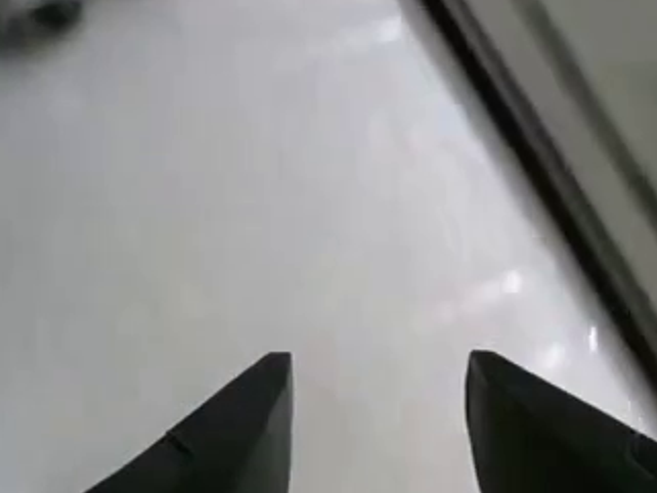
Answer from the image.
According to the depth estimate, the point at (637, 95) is 1763 mm from the camera.
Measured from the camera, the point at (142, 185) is 319 mm away.
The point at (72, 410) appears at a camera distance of 272 mm.
